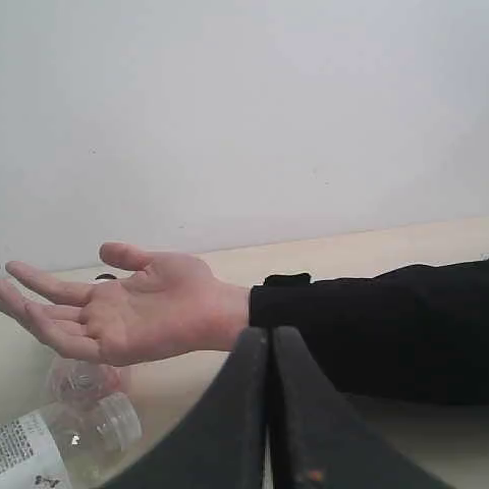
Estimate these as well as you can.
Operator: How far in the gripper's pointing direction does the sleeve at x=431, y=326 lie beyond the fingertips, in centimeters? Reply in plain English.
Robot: The gripper's remaining advance to be level with the sleeve at x=431, y=326 is 16.8 cm.
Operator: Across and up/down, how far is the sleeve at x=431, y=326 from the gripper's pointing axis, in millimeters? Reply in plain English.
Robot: In the gripper's frame, pointing the fingers straight at the sleeve at x=431, y=326 calls for a shift of 105 mm right and 96 mm down.
